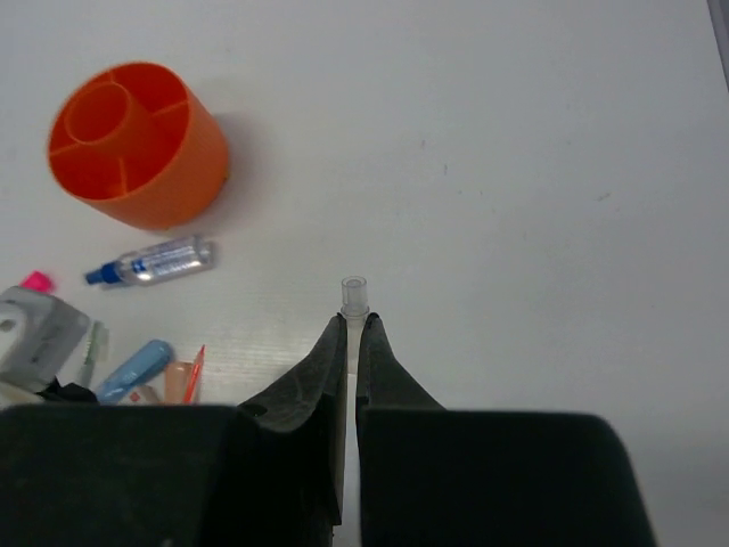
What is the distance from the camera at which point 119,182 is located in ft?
1.532

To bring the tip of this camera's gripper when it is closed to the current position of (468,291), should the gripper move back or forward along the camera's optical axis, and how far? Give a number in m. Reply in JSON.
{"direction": "forward", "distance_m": 0.258}

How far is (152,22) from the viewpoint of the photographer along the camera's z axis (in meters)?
0.576

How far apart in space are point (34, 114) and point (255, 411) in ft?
2.230

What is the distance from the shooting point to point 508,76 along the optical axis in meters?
0.463

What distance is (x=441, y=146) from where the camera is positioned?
17.84 inches

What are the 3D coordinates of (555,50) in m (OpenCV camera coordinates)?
(0.189, -0.230, 0.463)

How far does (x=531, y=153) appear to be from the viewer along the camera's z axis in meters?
0.434

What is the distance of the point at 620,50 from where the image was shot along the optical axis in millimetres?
451

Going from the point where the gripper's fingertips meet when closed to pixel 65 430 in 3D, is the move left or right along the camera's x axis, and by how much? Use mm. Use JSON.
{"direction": "left", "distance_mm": 17}

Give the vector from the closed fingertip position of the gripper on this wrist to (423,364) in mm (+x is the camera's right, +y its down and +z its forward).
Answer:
(49, 64, 246)

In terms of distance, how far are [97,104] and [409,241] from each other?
31.1cm

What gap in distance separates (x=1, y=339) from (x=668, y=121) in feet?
1.731

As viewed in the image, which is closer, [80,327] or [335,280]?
[80,327]

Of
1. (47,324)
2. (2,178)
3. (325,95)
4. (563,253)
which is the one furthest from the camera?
(2,178)

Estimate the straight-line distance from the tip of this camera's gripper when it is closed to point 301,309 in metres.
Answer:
0.288

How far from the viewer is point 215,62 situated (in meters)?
0.538

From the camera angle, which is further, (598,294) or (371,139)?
(371,139)

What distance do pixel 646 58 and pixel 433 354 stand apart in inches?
14.38

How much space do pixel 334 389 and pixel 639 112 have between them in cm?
46.6

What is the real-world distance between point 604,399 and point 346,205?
0.289m

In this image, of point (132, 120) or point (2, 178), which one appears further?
point (2, 178)

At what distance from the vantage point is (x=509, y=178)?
1.414 ft

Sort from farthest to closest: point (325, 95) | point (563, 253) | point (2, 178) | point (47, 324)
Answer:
point (2, 178) > point (325, 95) > point (563, 253) > point (47, 324)

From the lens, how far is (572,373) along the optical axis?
0.372m

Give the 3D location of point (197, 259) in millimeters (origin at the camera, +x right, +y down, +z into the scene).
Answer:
(-176, -11, 444)

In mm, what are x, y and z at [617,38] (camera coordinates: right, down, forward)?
(251, -239, 455)
